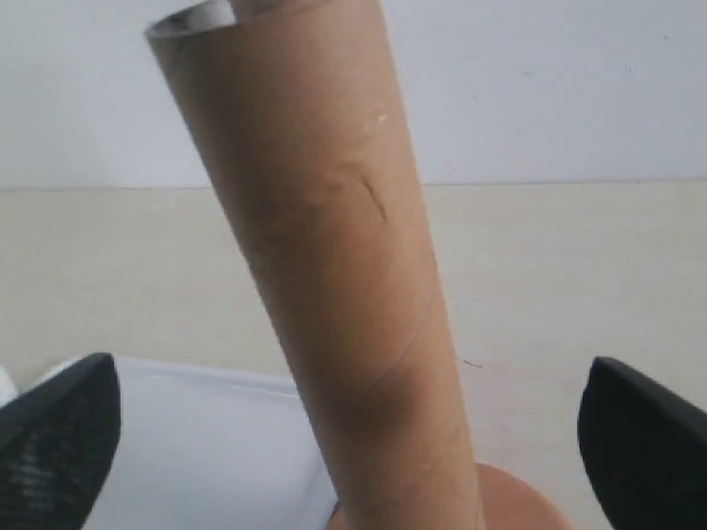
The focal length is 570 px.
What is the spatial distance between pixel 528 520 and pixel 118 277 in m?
0.442

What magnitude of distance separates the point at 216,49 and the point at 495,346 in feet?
1.033

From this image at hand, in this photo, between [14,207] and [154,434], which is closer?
[154,434]

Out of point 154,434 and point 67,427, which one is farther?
point 154,434

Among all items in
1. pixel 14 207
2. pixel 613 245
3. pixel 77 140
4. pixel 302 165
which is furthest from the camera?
pixel 14 207

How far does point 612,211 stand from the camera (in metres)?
0.472

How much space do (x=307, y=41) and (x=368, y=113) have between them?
1.9 centimetres

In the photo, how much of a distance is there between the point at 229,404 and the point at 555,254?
0.265 m

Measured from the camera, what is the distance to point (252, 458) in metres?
0.348

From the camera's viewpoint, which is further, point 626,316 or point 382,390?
point 626,316

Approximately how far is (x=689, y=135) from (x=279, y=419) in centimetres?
38.2

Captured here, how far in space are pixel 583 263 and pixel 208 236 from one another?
1.195 feet

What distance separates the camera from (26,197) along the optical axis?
80.9cm

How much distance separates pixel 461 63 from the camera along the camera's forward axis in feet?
1.578

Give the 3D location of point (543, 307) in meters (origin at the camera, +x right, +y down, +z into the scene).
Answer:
(0.132, 0.030, 0.398)

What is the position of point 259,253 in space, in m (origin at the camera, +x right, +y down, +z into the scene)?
(-0.021, -0.003, 0.127)

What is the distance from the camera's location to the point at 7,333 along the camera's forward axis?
52.3 centimetres

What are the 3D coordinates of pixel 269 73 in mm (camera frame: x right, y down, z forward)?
(-15, -35, 104)

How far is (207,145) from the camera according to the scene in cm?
11.9

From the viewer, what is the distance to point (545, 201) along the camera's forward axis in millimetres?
508

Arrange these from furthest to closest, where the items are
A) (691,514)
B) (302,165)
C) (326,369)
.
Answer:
(326,369) > (302,165) > (691,514)

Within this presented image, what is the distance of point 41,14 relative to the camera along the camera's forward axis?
0.591m

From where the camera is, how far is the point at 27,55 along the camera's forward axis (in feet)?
2.070
